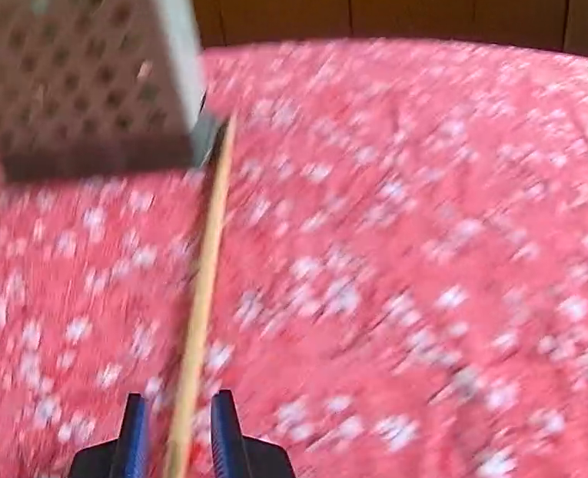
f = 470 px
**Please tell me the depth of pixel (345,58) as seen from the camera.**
Pixel (345,58) sits about 0.32m away.

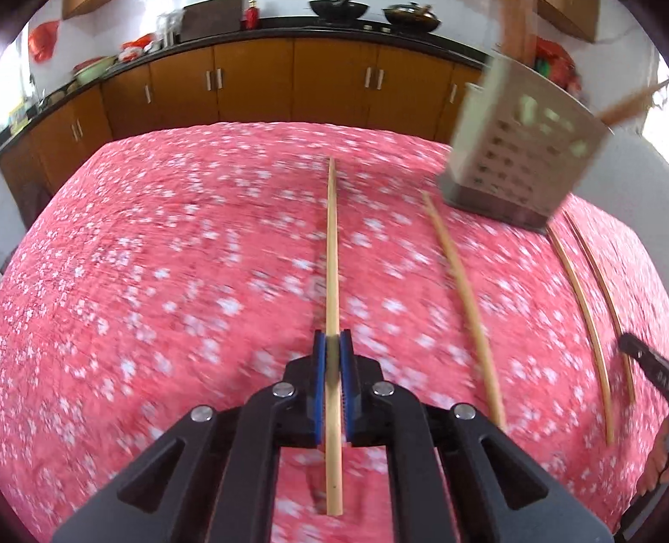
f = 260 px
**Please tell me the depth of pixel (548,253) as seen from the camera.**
Pixel (548,253) sits about 0.19m away.

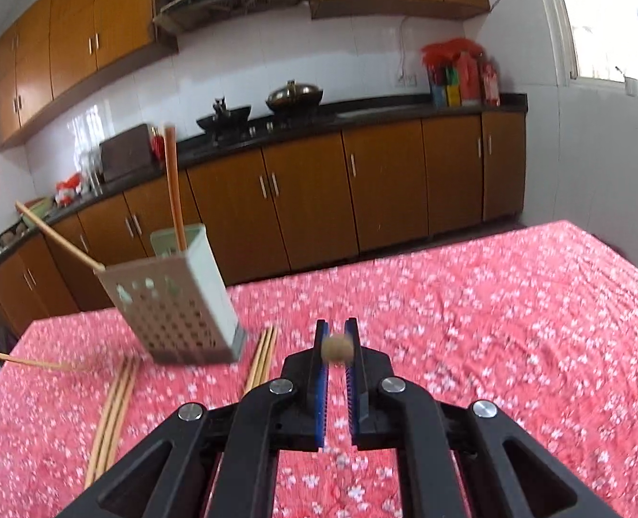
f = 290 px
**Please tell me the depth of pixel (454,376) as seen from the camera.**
Pixel (454,376) sits about 0.23m away.

